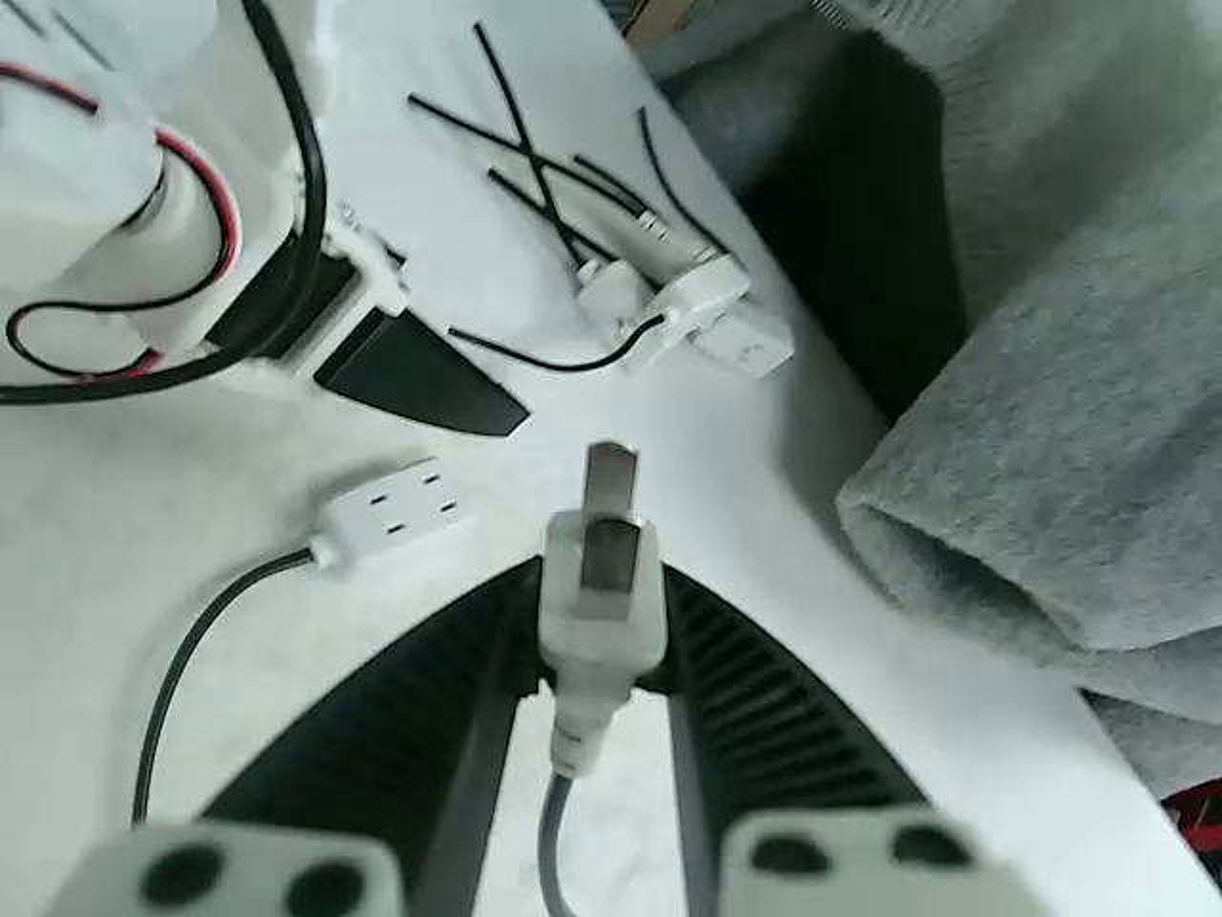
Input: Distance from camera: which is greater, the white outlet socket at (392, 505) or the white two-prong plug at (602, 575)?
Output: the white outlet socket
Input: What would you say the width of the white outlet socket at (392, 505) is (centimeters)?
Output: 2.5 cm
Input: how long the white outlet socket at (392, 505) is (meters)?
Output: 0.057 m
